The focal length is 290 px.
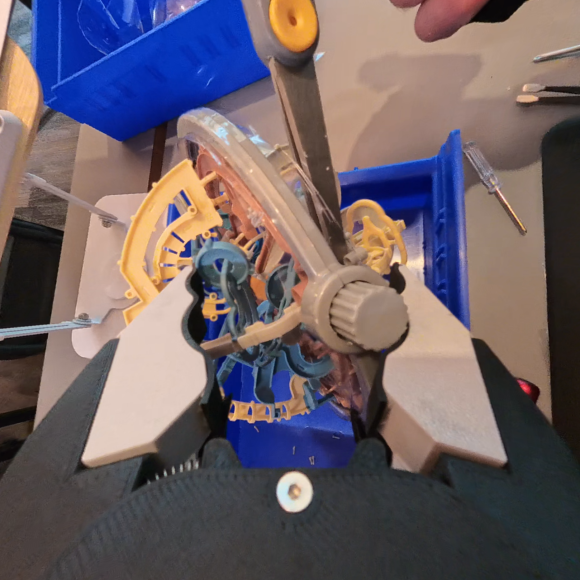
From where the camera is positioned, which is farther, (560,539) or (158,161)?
(158,161)

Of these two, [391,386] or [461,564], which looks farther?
[391,386]

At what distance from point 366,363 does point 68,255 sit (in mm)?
498

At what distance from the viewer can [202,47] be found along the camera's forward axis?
293mm

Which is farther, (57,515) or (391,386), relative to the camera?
(391,386)

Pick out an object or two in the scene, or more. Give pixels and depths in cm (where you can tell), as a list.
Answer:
- small screwdriver [493, 189]: 24.2 cm
- grey ribbed knob [366, 310]: 7.8 cm
- grey ring [251, 175]
- blue bin [448, 226]: 17.2 cm

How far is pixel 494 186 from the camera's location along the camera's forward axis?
0.789 ft

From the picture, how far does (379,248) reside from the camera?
154 mm

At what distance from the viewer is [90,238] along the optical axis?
41.9cm

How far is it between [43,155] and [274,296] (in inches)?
115.38

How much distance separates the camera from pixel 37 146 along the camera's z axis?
223.5 centimetres

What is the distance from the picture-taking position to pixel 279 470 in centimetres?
5.2

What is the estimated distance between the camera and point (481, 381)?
7.2cm

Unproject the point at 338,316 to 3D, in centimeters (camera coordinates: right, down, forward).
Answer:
(1.4, 0.8, 8.2)

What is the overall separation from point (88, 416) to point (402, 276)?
0.358 feet

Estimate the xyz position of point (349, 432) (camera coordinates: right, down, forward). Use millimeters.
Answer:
(55, 131, 263)

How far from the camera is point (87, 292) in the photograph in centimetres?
40.7

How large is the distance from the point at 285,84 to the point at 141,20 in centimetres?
48.2
